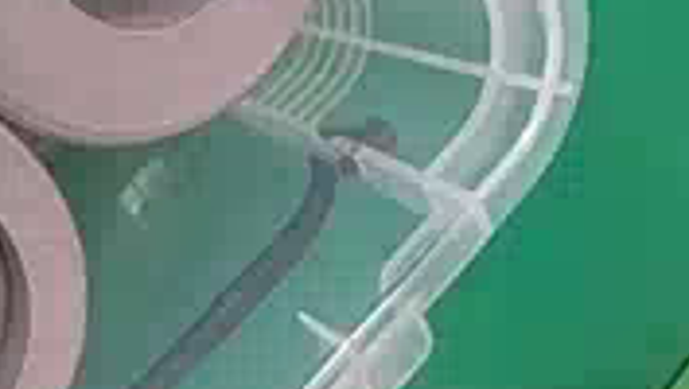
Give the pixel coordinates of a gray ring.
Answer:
(13, 344)

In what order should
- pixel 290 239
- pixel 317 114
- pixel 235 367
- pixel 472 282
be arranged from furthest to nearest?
pixel 472 282 > pixel 317 114 > pixel 290 239 > pixel 235 367

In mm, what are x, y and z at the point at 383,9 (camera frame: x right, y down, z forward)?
(9, -48, 219)

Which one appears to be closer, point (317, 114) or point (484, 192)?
point (484, 192)

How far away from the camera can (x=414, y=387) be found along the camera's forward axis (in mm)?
447

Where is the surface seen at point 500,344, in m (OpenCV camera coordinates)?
(0.084, 0.083, 0.486)

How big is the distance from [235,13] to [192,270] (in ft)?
0.266

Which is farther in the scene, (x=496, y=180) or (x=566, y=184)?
(x=566, y=184)

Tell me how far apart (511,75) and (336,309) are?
0.224 feet

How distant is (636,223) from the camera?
54.6 cm

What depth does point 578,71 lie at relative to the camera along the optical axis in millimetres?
201

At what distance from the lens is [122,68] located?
15.6cm

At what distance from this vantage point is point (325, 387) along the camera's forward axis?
0.180 m

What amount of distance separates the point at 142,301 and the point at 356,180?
6.5 cm

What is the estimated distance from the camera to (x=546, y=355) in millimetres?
523

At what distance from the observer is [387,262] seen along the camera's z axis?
0.632 feet

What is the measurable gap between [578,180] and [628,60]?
0.237 ft

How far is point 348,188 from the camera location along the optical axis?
214 millimetres
